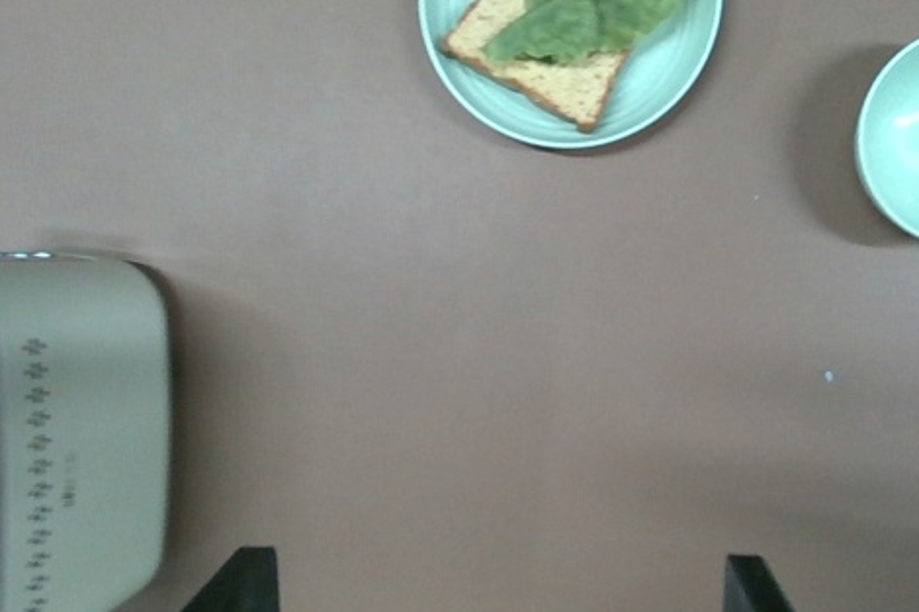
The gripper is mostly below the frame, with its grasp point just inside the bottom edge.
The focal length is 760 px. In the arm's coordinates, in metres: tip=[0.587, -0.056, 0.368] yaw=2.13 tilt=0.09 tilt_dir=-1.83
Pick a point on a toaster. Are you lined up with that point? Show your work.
Toaster: at (42, 345)
Where the gripper would land: (568, 384)
Offset right in the image ≈ -0.284 m
Offset up in the image ≈ 0.042 m
Image right, in the arm's axes = (cos(yaw), sin(yaw)) = (cos(2.13), sin(2.13)) = (-0.531, 0.848)
Image up, in the arm's axes = (-sin(yaw), cos(yaw)) = (-0.848, -0.531)
Move = offset right · image right + offset up · image up = -0.284 · (-0.531, 0.848) + 0.042 · (-0.848, -0.531) = (0.115, -0.263) m
Goal = tip + move = (0.587, -0.056) + (0.115, -0.263) = (0.702, -0.319) m
Length of the move = √(0.115² + (-0.263)²) = 0.287 m
Lined up (within 0.02 m)? 0.287 ≥ 0.02, so no
